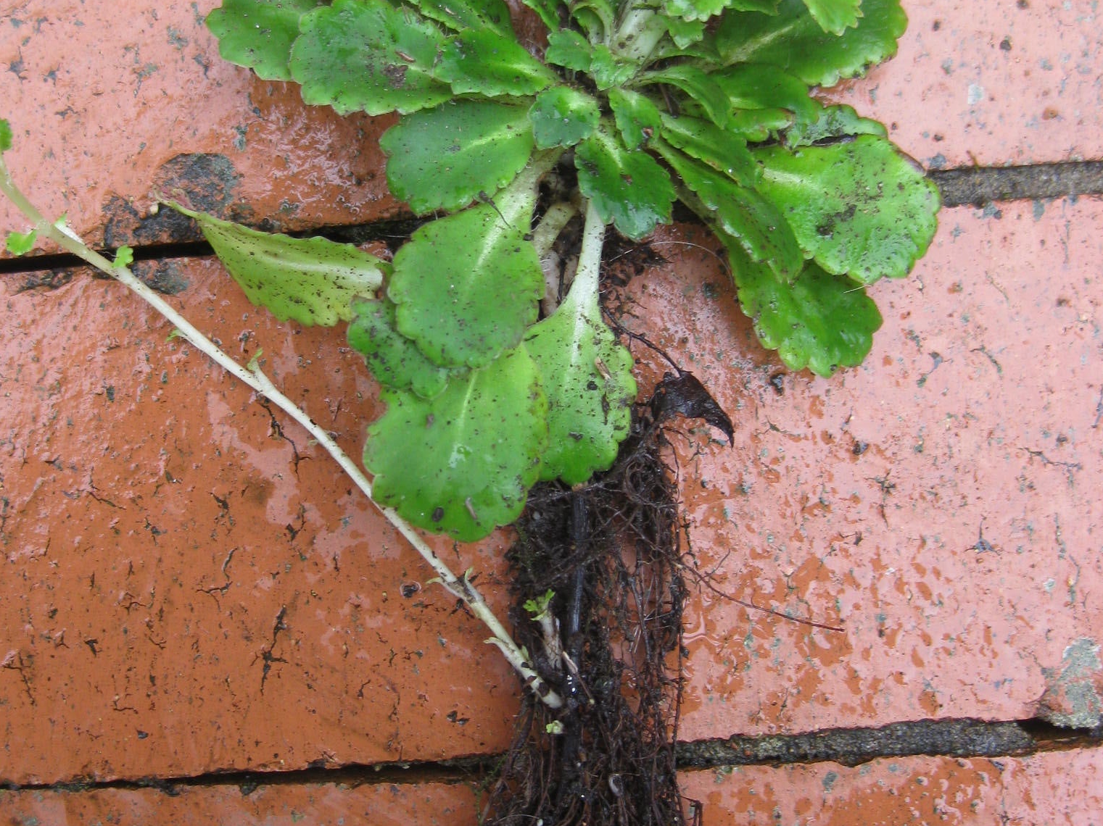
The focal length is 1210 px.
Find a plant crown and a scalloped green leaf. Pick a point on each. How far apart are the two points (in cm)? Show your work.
Plant crown: at (576, 135), depth: about 23.5 cm
Scalloped green leaf: at (292, 270), depth: about 25.4 cm
Offset across the image: about 6.3 cm
Depth offset = 25.4 - 23.5 = 1.9 cm
Total distance = sqrt(offset across the image^2 + depth offset^2) = sqrt(6.3^2 + 1.9^2) = 6.6 cm
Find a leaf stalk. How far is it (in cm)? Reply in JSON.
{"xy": [278, 400], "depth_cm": 26.6}
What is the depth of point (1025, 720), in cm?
27.5
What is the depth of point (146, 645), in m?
0.280
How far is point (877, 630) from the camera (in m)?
0.273
